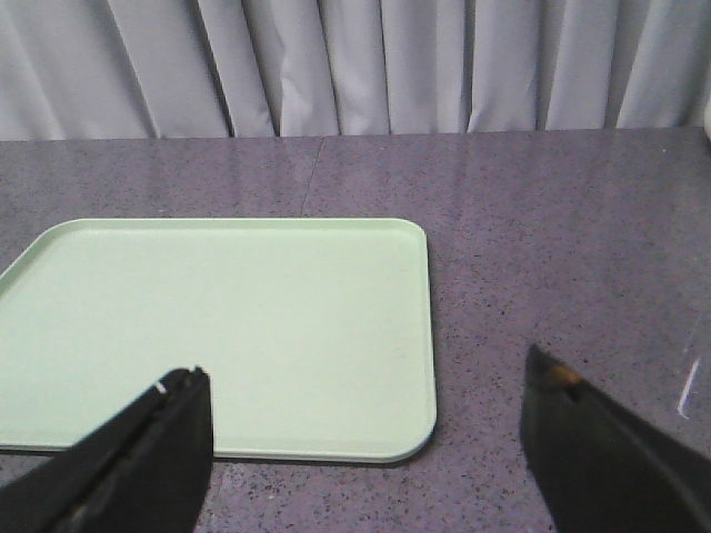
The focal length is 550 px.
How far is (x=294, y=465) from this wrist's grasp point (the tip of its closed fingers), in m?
0.240

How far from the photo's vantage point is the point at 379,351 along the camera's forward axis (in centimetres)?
40.3

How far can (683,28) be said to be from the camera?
2.057 feet

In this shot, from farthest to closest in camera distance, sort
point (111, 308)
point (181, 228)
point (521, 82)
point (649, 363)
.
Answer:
point (521, 82), point (181, 228), point (111, 308), point (649, 363)

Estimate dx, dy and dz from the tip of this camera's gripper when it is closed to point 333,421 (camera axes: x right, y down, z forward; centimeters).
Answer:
(-1.5, 7.7, 23.9)

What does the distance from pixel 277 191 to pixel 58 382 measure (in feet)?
0.999

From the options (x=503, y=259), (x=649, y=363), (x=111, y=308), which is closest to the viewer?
(x=649, y=363)

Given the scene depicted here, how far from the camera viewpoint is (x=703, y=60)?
0.652 m

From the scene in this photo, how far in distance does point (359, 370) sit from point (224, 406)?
0.312 feet

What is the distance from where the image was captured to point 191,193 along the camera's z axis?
0.630 metres

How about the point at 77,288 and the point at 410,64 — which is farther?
the point at 410,64

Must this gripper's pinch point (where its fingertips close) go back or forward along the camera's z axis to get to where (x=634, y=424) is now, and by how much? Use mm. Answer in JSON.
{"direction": "back", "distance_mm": 32}

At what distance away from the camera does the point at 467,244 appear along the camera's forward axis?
1.683 ft

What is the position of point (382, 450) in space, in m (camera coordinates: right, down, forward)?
(0.019, 0.120, 0.336)

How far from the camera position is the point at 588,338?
0.406m

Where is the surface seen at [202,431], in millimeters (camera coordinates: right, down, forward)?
(-30, 36, 110)

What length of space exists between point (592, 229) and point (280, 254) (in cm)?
29.7

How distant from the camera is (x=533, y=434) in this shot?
4.26 inches

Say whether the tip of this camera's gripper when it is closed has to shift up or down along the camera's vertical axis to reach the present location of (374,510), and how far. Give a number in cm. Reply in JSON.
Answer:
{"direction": "down", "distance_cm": 11.2}

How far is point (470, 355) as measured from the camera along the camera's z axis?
398 millimetres

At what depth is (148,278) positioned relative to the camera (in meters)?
0.489

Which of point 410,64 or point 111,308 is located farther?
point 410,64

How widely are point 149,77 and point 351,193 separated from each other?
0.329 meters

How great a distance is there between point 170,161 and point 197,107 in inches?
3.56

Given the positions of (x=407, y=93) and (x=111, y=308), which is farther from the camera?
(x=407, y=93)

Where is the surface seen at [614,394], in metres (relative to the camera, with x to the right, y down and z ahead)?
(0.173, 0.093, 0.363)

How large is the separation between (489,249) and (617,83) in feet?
1.102
